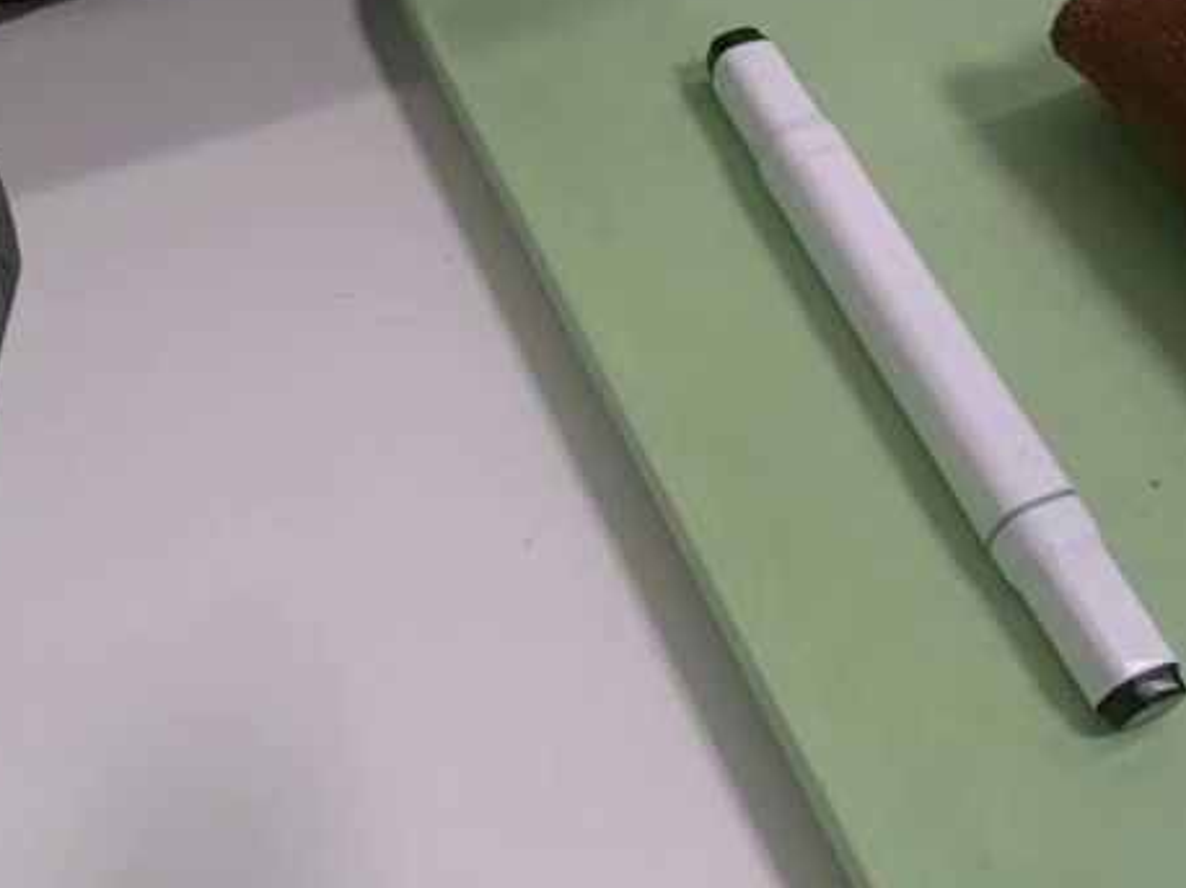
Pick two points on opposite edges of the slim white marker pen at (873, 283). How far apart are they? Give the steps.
True span ≈ 14.9 cm
Edges: (715, 44), (1159, 713)
Span in pixels = sqrt((1159 - 715)^2 + (713 - 44)^2) = 803 px
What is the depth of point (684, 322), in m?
0.311
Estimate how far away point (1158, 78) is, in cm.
30.8
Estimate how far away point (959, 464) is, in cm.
28.5
